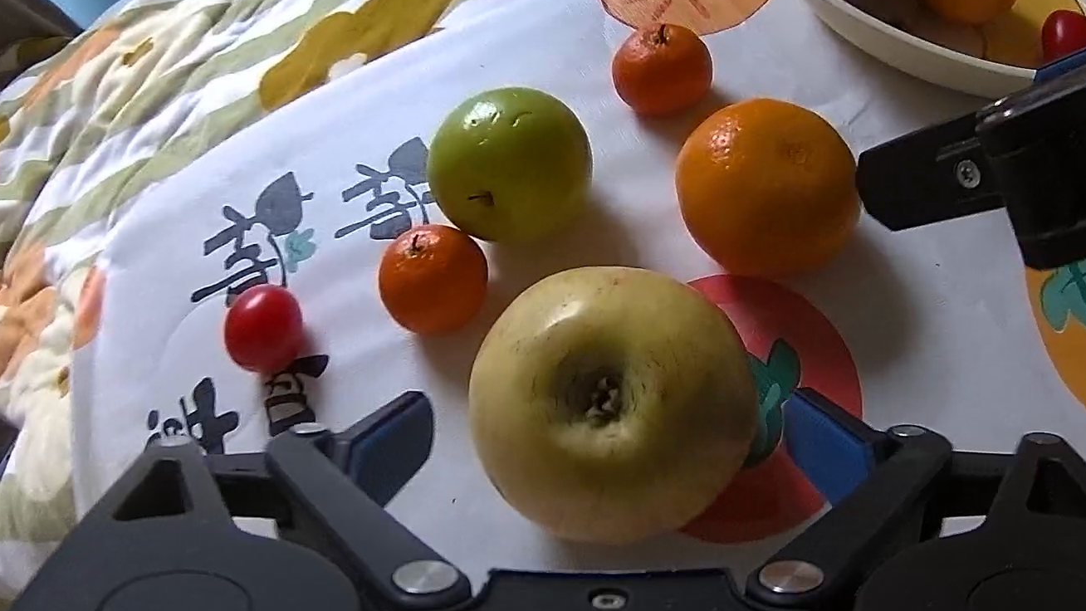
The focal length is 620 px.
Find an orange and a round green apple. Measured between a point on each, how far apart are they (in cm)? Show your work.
Orange: at (765, 175), depth ~ 16.8 cm
Round green apple: at (511, 157), depth ~ 18.7 cm
Difference across the image ~ 7.4 cm
Depth difference = 18.7 - 16.8 = 1.9 cm
Total distance = sqrt(difference across the image**2 + depth difference**2) = sqrt(7.4**2 + 1.9**2) = 7.6 cm
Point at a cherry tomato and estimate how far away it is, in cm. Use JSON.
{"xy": [261, 329], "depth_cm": 19.4}
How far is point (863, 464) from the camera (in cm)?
10.0
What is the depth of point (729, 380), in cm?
13.3
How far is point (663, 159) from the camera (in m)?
0.230
